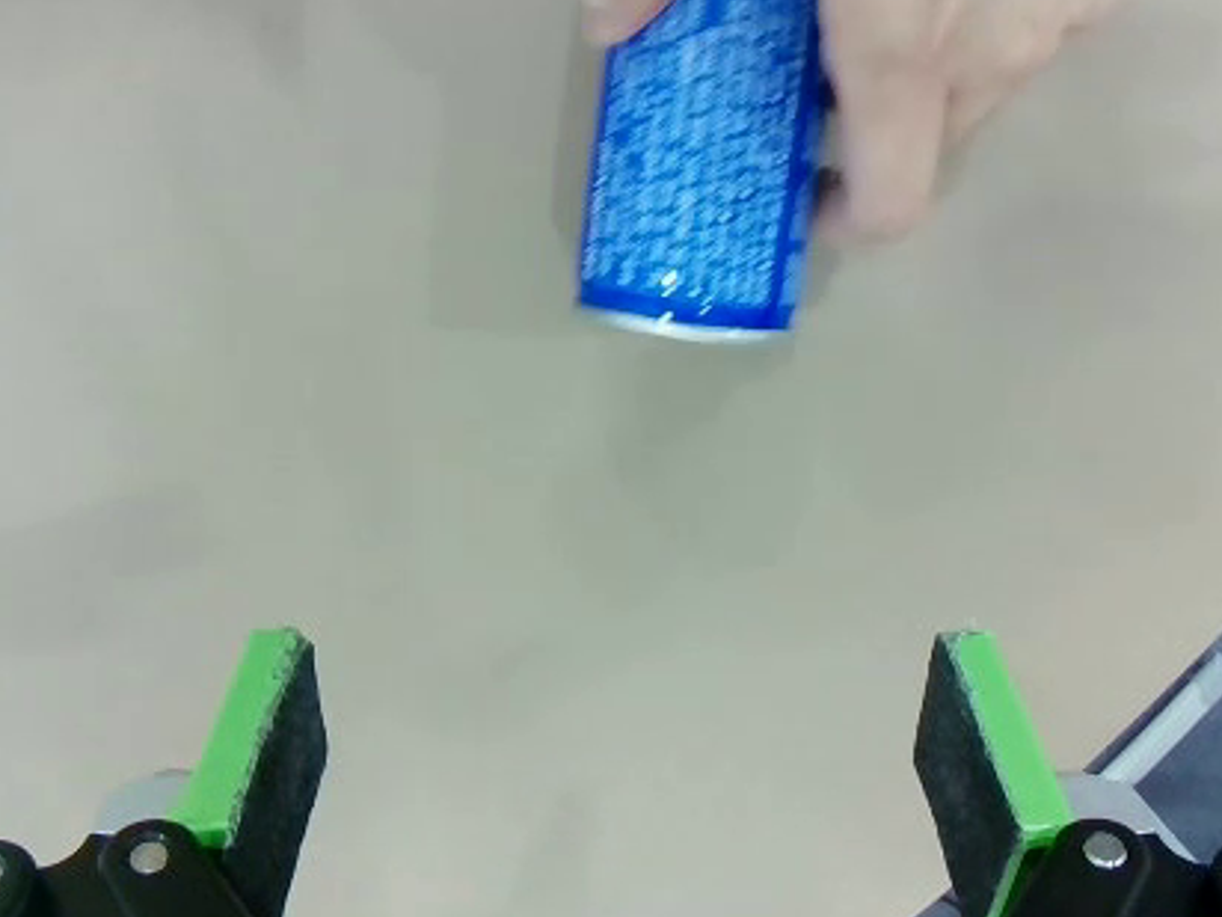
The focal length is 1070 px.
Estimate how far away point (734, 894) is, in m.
0.33
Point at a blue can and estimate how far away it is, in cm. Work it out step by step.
Position in the image: (704, 173)
Edge pixels: (601, 110), (819, 135)
Span in pixels = √((819 − 601)² + (135 − 110)²) = 219 px
Physical span ≈ 4.8 cm
Depth = focal length × physical span ÷ span in pixels = 1070 × 4.8 ÷ 219 = 23.5 cm
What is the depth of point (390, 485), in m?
0.29
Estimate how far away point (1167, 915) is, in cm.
8.4
